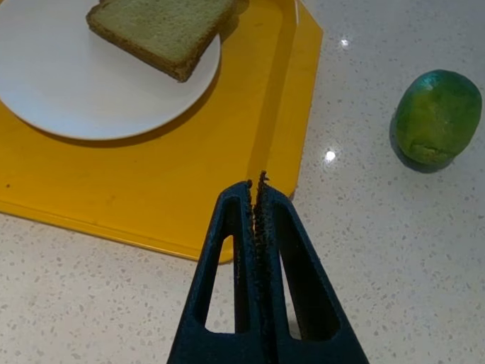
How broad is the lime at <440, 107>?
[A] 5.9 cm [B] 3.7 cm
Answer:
[A] 5.9 cm
